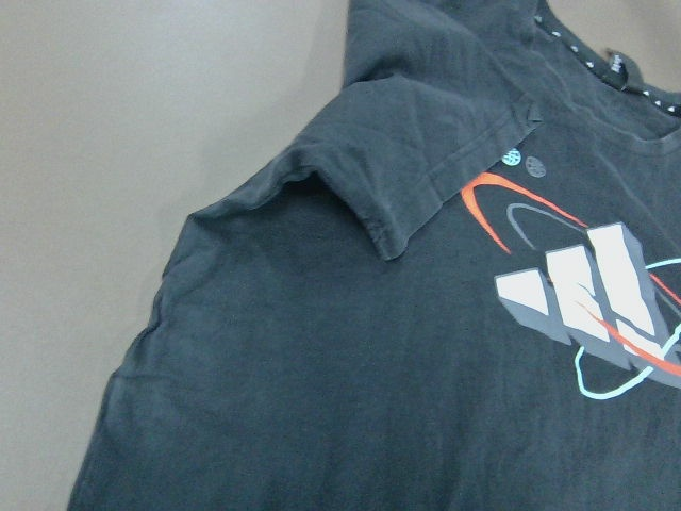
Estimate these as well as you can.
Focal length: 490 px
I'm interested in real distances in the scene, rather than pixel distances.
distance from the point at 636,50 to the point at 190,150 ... 17.8 inches
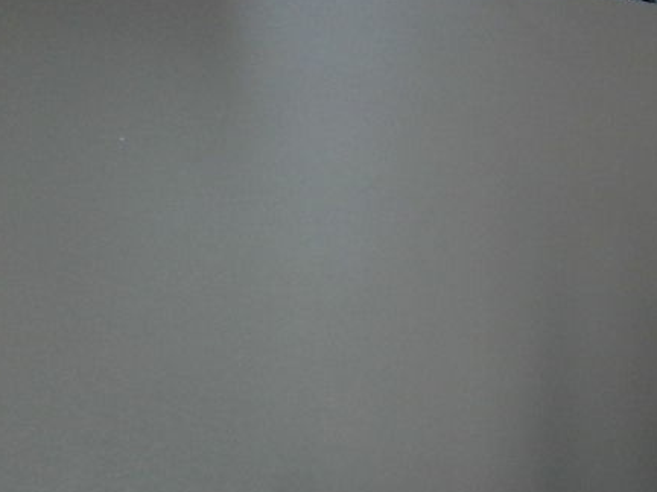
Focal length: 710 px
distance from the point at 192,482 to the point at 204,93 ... 6.3 inches
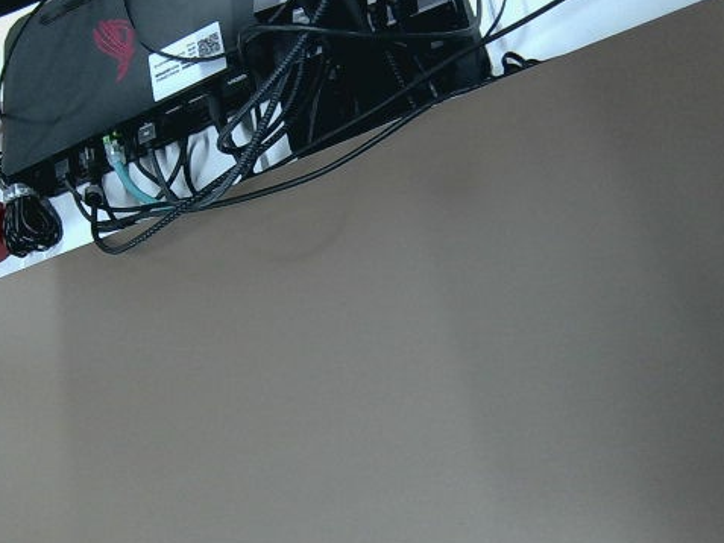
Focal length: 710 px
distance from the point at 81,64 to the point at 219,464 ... 15.8 inches
